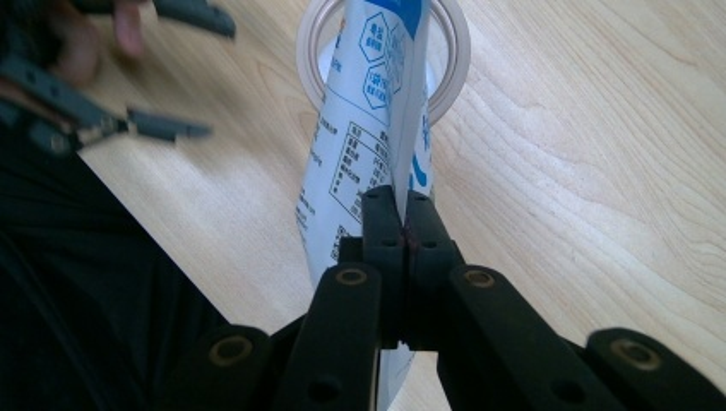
Input: Along the viewing direction, how far away is the surface at (26, 269)? Tell me briefly.
Output: Roughly 278 millimetres from the viewpoint.
Input: Depth check: which is nearer the camera, the pouch near (368, 129) or the surface at (48, 38)? Answer in a sentence.
Output: The pouch near (368, 129) is closest.
Input: What distance separates the surface at (466, 165) from the pouch near (368, 129)? Tell me briefly.
Output: Best guess: 147 millimetres.
